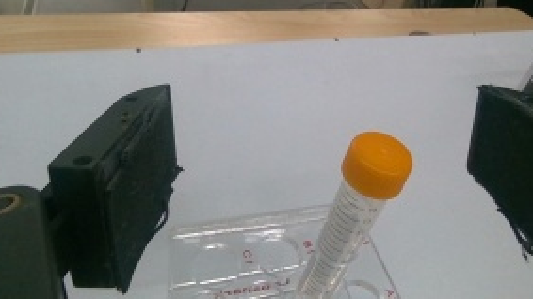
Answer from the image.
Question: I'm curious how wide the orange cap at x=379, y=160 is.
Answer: 2.0 cm

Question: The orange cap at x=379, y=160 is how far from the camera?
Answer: 12.7 cm

